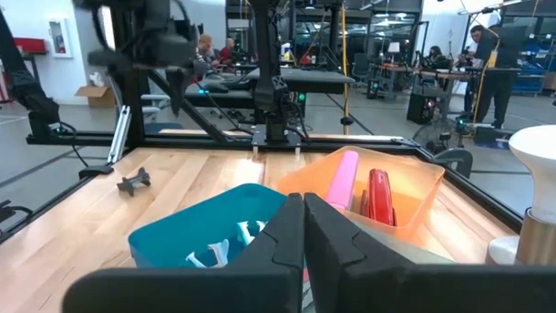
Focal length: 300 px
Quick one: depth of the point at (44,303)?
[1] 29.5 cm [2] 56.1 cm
1
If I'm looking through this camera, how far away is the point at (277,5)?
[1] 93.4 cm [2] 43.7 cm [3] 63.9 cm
3
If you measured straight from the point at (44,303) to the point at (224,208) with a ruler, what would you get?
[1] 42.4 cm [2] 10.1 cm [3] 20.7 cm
3
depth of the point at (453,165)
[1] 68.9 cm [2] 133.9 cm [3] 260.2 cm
1
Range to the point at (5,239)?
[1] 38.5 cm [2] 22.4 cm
1
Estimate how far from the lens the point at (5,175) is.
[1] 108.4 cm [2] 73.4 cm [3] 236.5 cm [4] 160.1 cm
3
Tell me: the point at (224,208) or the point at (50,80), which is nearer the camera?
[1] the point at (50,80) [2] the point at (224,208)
2
